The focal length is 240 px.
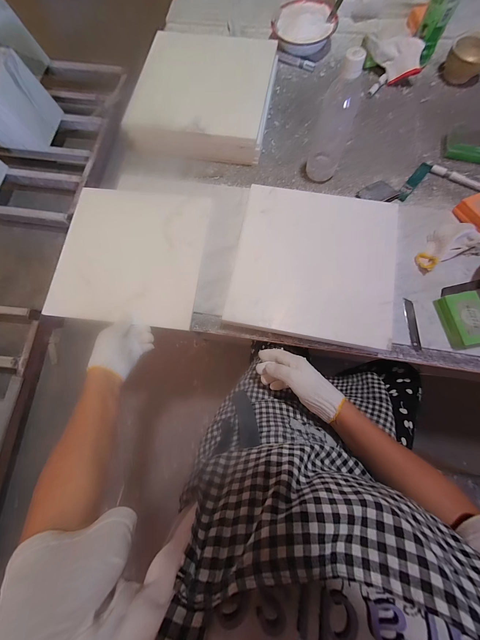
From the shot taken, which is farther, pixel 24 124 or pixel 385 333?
pixel 24 124

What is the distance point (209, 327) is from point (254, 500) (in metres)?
0.31

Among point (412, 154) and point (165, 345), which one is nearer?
point (412, 154)

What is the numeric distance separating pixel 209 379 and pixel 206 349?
155 mm

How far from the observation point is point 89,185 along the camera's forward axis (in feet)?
4.36

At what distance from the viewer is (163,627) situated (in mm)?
141

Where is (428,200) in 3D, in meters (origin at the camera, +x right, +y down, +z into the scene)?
(0.420, -0.266, 0.526)

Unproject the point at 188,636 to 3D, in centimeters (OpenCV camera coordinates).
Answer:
(-3.0, 18.7, 13.9)

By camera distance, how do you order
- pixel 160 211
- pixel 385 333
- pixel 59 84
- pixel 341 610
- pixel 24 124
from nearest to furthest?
pixel 341 610 < pixel 385 333 < pixel 160 211 < pixel 24 124 < pixel 59 84

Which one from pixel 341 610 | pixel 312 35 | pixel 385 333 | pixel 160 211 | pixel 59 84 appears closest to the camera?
pixel 341 610

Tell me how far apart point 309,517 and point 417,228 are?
0.56 meters

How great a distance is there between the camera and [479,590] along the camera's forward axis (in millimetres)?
169

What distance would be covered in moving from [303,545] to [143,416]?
118.6 cm

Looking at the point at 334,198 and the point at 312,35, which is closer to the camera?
the point at 334,198

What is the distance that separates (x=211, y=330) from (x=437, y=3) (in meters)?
0.85

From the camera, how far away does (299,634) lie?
14.3cm

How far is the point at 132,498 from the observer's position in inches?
42.31

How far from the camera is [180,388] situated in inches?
48.34

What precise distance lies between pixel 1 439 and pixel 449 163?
181.9cm

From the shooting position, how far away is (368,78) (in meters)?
0.60

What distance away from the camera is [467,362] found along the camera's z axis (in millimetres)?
443

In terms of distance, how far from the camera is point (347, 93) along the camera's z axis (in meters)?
0.40

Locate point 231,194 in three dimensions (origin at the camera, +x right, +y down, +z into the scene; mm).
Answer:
(-19, -272, 513)
